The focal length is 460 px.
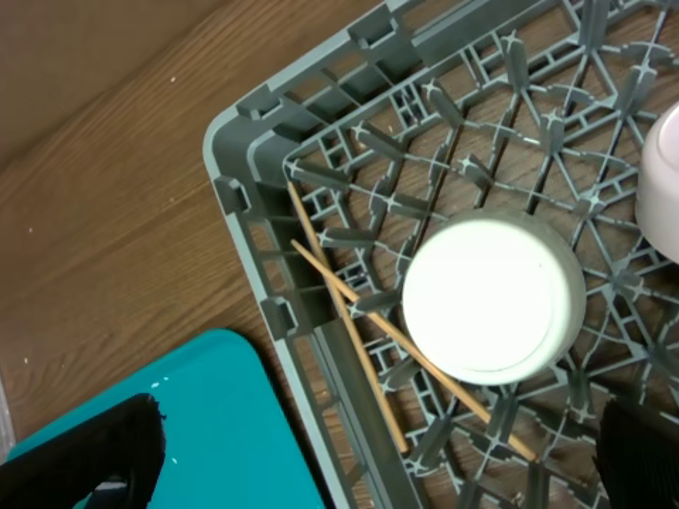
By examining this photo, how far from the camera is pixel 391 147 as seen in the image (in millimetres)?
347

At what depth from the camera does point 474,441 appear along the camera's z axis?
1.122 feet

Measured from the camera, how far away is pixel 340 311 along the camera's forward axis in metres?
0.383

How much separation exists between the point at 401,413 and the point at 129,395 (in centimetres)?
31.3

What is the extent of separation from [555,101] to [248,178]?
0.784 feet

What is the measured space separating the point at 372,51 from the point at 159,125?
0.286m

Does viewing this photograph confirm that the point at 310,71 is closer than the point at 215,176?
Yes

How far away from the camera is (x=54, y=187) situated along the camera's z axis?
576 mm

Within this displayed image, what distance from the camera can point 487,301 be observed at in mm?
256

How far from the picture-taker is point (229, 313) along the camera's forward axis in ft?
1.516

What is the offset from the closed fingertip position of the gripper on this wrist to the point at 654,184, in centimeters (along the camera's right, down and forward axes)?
(15.6, -7.1, 13.0)

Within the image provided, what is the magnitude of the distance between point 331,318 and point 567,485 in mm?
216

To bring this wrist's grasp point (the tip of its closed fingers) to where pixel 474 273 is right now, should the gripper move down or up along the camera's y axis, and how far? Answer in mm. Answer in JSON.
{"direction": "up", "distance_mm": 23}

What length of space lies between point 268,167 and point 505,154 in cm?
19.3

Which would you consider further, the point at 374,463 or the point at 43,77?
the point at 43,77

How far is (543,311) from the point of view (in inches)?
9.66

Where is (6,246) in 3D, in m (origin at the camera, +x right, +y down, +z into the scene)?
(-0.420, -0.010, 0.616)

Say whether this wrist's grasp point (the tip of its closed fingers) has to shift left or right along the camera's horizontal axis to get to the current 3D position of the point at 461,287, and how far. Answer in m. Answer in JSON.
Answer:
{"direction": "right", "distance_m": 0.063}

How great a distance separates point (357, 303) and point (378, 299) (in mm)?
18

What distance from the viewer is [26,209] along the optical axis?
59.9 cm

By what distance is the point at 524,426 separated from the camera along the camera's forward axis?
0.336m

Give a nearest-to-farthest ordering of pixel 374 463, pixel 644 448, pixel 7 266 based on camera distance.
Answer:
pixel 644 448 < pixel 374 463 < pixel 7 266

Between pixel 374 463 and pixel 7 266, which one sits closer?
pixel 374 463

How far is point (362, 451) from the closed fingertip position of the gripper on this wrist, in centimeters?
26.0

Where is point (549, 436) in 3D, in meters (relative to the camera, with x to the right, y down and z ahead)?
(0.156, 0.135, 0.327)

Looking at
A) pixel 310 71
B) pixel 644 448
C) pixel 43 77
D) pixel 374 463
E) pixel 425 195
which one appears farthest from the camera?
pixel 43 77

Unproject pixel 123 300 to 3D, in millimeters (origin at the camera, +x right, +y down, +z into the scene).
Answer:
(-236, 50, 525)
